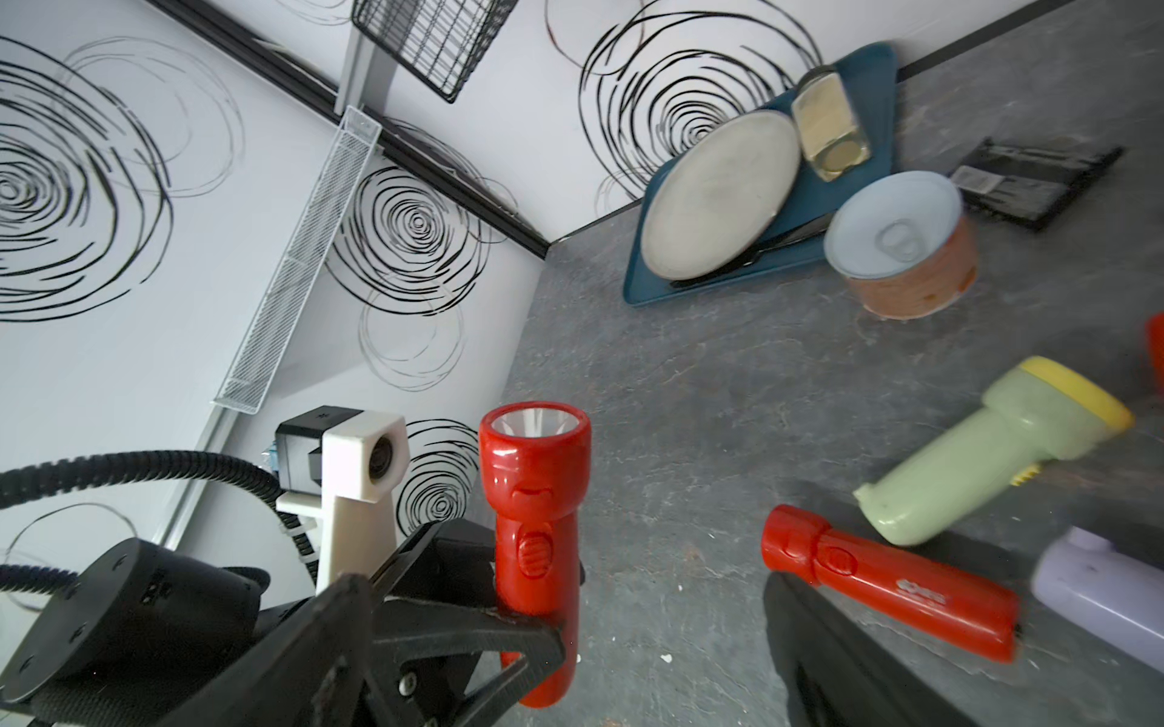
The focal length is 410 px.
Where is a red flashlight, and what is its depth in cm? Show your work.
Pixel: (939, 599)
Edges: (881, 611), (905, 551)
Size in the image = sqrt((905 - 881)^2 + (611 - 551)^2) = 65 px
Actual size ≈ 3.5 cm
Depth = focal length * actual size / size in the image = 410 * 3.5 / 65 = 22.1 cm
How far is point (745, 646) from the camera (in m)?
0.309
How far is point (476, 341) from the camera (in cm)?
82.8
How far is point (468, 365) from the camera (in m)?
0.816
